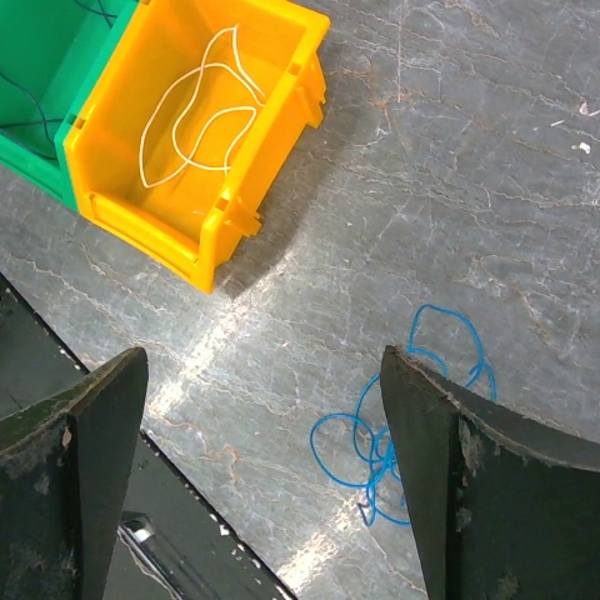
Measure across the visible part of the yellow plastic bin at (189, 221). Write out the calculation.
Actual size ≈ 12.7 cm
Edge pixels: (108, 64), (282, 164)
Size in pixels = √((282 - 108)² + (164 - 64)²) = 201 px
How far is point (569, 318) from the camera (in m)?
0.305
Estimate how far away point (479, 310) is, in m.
0.318
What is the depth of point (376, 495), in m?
0.327
